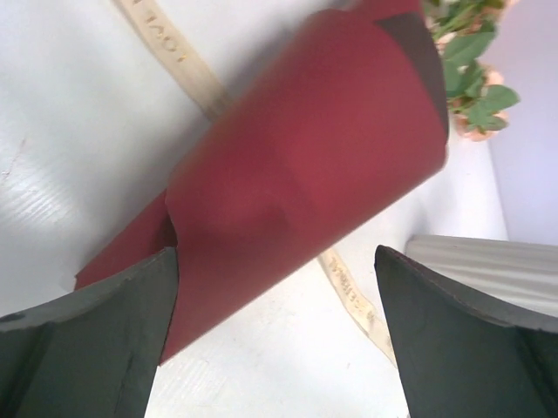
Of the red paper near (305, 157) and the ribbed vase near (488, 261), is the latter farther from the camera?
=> Yep.
